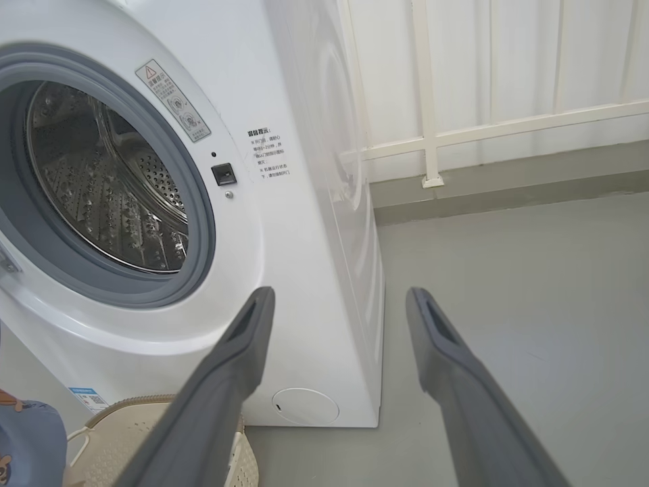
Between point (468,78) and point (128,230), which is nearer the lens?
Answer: point (128,230)
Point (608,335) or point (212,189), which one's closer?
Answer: point (212,189)
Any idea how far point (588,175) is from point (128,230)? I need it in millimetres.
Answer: 1222
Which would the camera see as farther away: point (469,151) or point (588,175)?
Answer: point (469,151)
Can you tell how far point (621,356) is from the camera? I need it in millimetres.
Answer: 544
